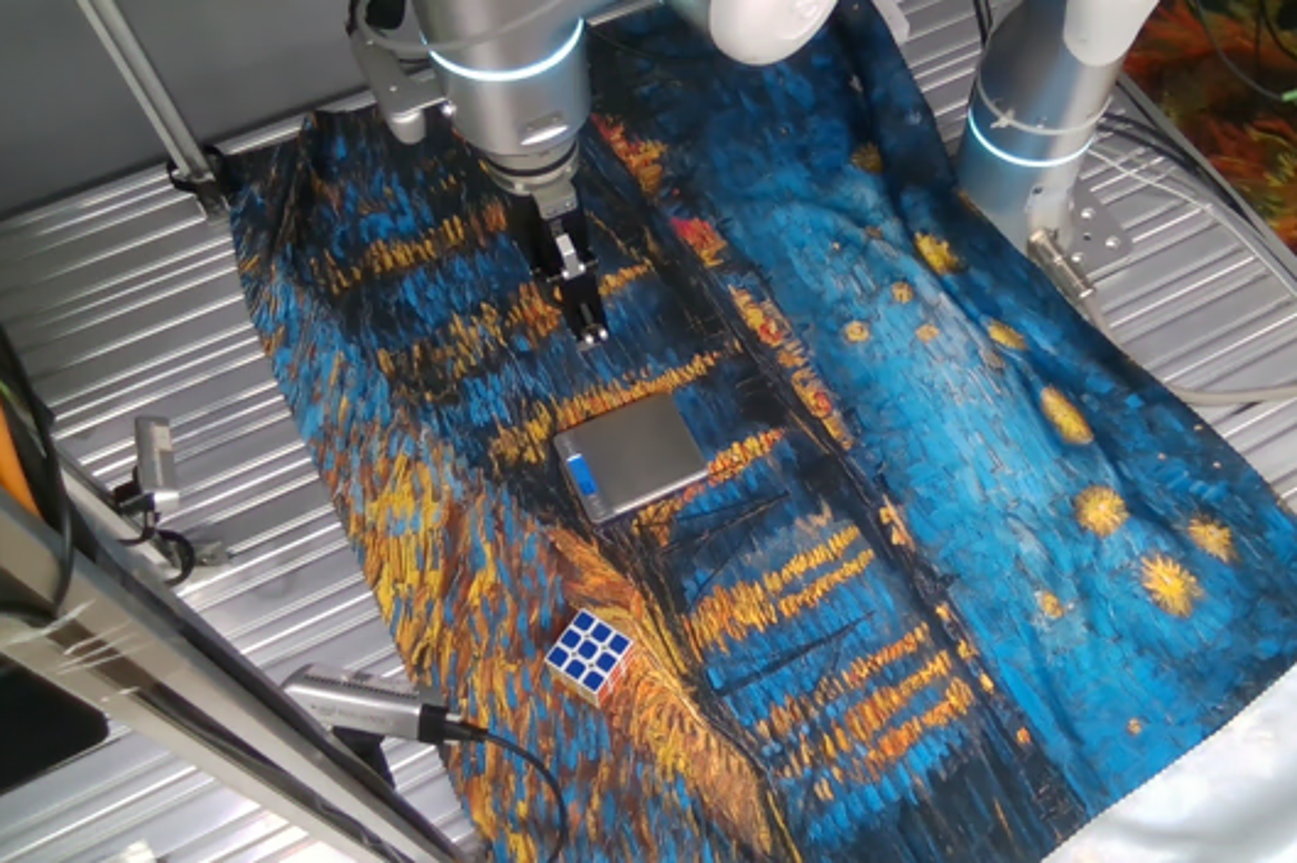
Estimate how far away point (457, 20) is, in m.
0.653
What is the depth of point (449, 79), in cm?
70.4
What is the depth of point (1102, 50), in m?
0.963
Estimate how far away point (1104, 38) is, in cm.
94.6
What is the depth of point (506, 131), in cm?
73.1
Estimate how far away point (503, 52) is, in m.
0.672
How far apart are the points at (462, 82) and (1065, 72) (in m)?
0.541
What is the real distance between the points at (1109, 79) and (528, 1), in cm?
58.4
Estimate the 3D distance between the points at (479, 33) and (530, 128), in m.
0.084
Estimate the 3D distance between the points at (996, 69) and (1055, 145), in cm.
9.4
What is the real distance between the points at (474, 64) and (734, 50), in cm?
15.9
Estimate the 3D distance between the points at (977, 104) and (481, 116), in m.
0.547
